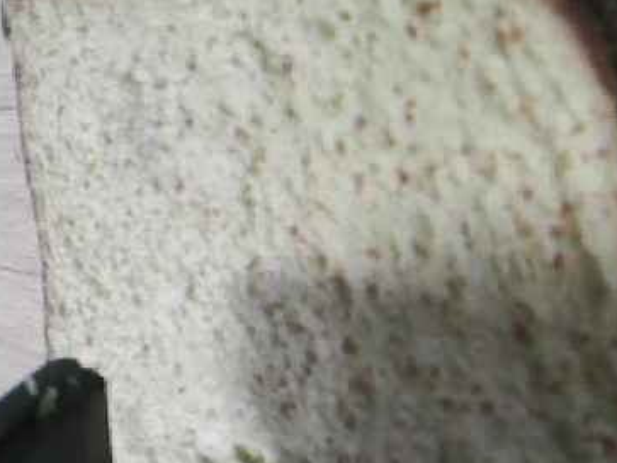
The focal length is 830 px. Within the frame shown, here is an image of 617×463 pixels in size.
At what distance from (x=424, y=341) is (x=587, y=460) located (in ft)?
0.083

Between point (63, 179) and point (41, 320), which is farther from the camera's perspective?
point (41, 320)

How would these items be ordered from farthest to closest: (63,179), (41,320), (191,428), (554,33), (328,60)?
(41,320), (63,179), (191,428), (328,60), (554,33)

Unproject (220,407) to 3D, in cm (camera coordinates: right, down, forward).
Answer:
(-1.6, 3.1, 15.2)

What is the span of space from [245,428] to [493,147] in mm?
73

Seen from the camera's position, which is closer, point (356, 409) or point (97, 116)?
point (356, 409)

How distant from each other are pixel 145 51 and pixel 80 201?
0.133 feet

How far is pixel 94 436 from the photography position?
0.380ft

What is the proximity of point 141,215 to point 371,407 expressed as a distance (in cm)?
6.3

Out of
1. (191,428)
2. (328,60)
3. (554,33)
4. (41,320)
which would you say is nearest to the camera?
(554,33)

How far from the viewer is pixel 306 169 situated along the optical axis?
0.407ft

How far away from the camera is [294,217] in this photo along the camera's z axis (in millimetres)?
128

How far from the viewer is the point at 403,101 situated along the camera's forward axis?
10.8 centimetres

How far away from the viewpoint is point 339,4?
113 millimetres

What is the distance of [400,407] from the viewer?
0.118 meters

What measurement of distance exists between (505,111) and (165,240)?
0.079m

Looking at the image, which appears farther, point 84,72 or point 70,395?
point 84,72

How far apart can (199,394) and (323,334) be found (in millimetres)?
38

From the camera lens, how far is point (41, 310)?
23.5 cm

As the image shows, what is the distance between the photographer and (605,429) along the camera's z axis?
9.5cm

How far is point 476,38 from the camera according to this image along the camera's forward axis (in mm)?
98

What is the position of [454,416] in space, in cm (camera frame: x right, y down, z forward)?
(1.9, 2.4, 11.1)

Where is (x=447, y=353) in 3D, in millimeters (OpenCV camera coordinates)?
(18, 16, 110)
